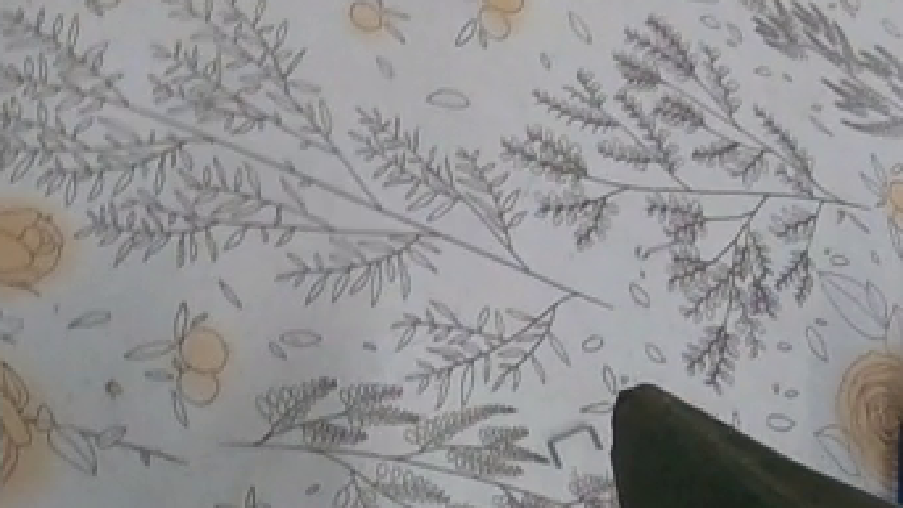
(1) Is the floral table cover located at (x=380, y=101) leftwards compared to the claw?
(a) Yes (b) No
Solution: b
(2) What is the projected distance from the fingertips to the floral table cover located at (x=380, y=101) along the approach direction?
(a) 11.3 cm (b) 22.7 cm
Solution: a
